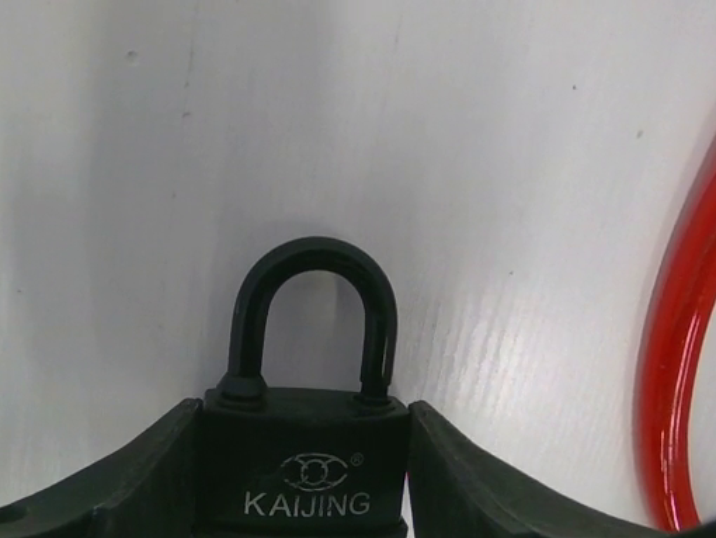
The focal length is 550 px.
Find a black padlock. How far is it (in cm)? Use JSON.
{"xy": [301, 467], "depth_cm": 13.0}
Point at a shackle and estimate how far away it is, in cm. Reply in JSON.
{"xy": [312, 253], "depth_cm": 13.0}
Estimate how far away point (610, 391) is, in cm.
16.3
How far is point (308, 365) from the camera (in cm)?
14.9
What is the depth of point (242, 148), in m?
0.133
